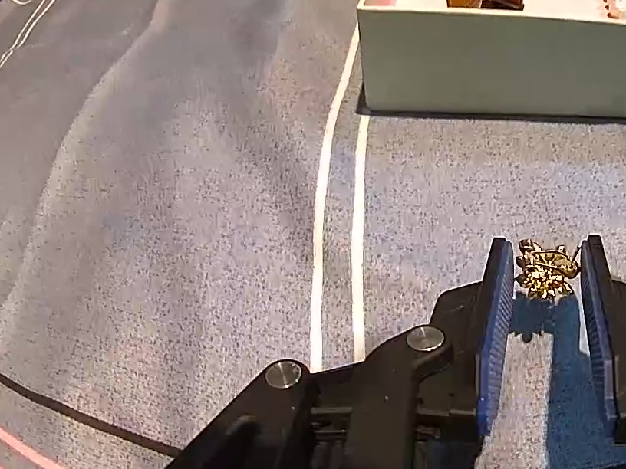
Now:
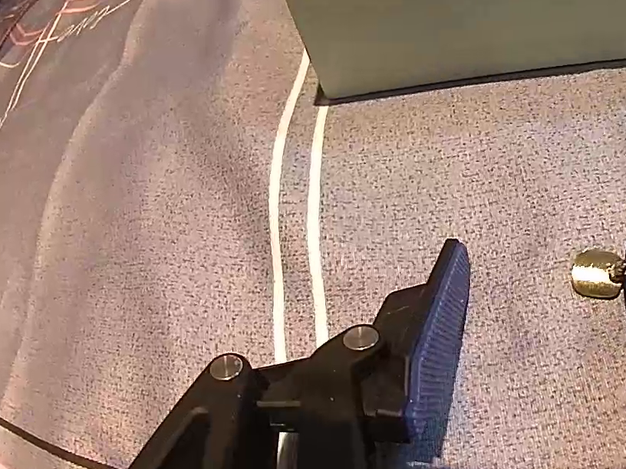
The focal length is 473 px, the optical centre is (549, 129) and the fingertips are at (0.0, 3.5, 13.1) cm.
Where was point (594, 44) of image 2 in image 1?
[610, 102]
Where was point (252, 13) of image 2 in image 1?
[297, 13]
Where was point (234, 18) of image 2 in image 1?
[278, 13]
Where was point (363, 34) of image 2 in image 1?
[419, 58]
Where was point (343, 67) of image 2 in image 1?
[392, 84]
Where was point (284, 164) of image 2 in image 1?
[331, 162]
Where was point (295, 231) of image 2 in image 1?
[340, 224]
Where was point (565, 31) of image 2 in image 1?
[591, 88]
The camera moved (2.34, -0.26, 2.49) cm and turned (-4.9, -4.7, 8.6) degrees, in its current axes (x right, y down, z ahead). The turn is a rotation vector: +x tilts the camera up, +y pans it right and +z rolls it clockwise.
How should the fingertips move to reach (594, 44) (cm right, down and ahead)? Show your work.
Match in image 1: (610, 102)
Lens distortion: small
Corrected for the turn = (610, 102) rotated by (4.9, 4.7, -8.6) degrees = (643, 49)
Disparity in x = 643 - 594 = 49 px
Pixels from centre = 643 - 549 = 94 px
Depth = (focal length × move right - pixels from centre × move ahead) / disparity = (473 × 2.34 - 94 × 2.49) / 49 = (1106.82 - 234.06) / 49 = 872.76 / 49 = 17.8 cm
Right of the camera = (x - centre x) × depth / focal length = (594 - 549) × 17.8 / 473 = 1.7 cm
Down from the camera = (y - centre y) × depth / focal length = (44 - 129) × 17.8 / 473 = -3.2 cm
Offset = (right, down, depth) - fingertips = (1.7, -3.2, 17.8) - (0.0, 3.5, 13.1) = (1.7, -6.7, 4.7) cm
Is that point where the fingertips would close? no
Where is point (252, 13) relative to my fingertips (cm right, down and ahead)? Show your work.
Match in image 1: (297, 13)
Lens distortion: too large to triangulate
Depth ≈ 19.6 cm
Right of the camera ≈ -14.7 cm
Down from the camera ≈ -5.8 cm
Offset = (right, down, depth) - fingertips = (-14.7, -5.8, 19.6) - (0.0, 3.5, 13.1) = (-14.7, -9.3, 6.5) cm
Is that point where the fingertips would close? no
